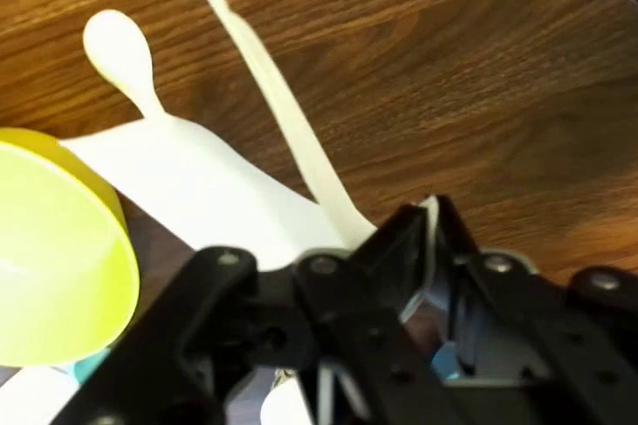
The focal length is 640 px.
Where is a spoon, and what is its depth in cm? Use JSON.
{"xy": [115, 44], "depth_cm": 36.9}
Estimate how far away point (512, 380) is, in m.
0.105
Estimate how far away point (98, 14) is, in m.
0.364
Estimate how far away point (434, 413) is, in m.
0.079
